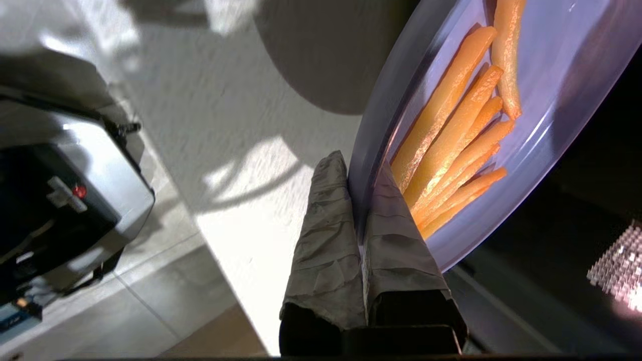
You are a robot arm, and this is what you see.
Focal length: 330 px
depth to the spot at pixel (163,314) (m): 1.38
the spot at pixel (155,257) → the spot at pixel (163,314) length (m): 0.33
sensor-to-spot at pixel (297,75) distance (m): 0.20
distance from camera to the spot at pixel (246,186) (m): 0.23
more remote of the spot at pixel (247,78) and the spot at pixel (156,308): spot at pixel (156,308)
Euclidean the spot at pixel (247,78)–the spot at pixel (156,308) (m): 1.44
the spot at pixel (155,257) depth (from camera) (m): 1.21
